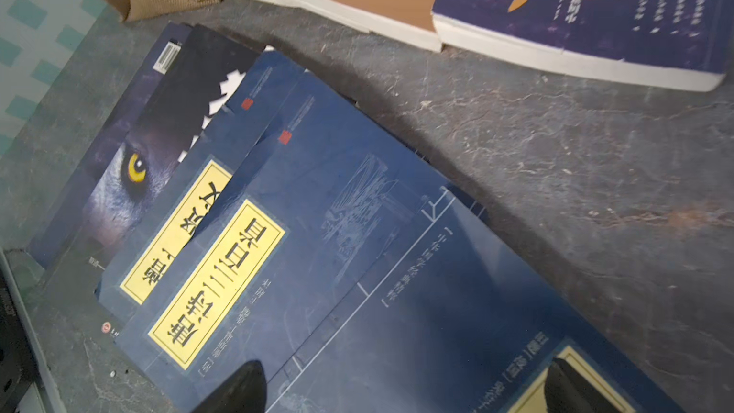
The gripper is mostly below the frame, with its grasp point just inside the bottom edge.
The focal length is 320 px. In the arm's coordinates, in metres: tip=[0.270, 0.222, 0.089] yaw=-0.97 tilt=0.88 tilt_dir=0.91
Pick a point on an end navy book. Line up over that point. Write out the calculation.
End navy book: pixel (477, 311)
Spot straight below the gripper: (452, 367)
Offset right in the picture ≈ 0.014 m
Offset up in the picture ≈ 0.022 m
Picture right, in the arm's axes = (cos(yaw), sin(yaw)) = (cos(-0.97), sin(-0.97)) = (0.565, -0.825)
Picture up, in the arm's axes = (-sin(yaw), cos(yaw)) = (0.825, 0.565)
Move = offset right × picture right + offset up × picture up = 0.014 × (0.565, -0.825) + 0.022 × (0.825, 0.565) = (0.026, 0.001) m
Goal = tip + move = (0.270, 0.222) + (0.026, 0.001) = (0.296, 0.223) m
Length of the move = √(0.026² + 0.001²) = 0.026 m
Lined up before moving (within 0.02 m)? 0.026 ≥ 0.02, so no
